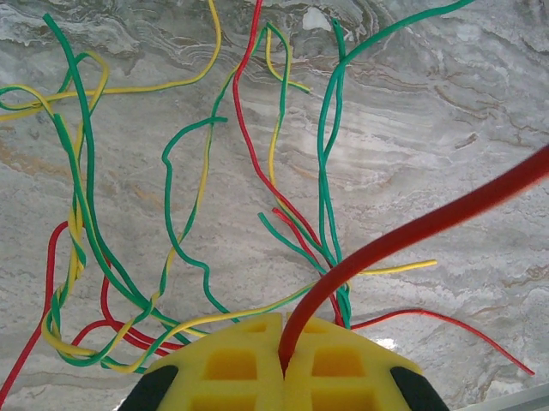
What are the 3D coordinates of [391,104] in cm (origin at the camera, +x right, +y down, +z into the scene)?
(8.4, -7.5, 24.9)

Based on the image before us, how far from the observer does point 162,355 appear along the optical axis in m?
0.198

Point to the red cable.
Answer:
(411, 231)

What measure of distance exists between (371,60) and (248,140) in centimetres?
11.4

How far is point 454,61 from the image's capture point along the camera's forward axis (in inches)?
10.48

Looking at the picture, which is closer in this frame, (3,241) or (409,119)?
(3,241)

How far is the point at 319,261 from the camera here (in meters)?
0.225

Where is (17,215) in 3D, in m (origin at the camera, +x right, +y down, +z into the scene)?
(-0.145, 0.005, 0.185)

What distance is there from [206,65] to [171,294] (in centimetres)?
14.7

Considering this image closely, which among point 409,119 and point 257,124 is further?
point 409,119

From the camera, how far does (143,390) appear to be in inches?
2.22

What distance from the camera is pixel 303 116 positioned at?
0.758 ft

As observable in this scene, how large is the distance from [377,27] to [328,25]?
0.130ft

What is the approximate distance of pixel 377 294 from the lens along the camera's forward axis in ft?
0.763

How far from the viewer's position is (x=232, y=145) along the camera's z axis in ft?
0.714

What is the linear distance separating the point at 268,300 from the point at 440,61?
0.741ft

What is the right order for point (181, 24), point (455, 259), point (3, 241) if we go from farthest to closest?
point (455, 259) → point (181, 24) → point (3, 241)

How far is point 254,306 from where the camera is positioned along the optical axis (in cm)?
21.2
